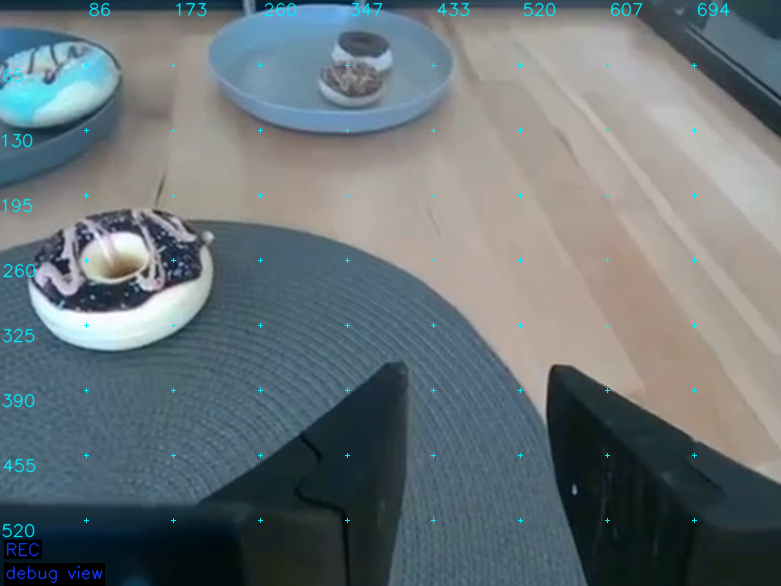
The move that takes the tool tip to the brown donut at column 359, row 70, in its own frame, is six centimetres left, seven centimetres up and thirty-seven centimetres forward.
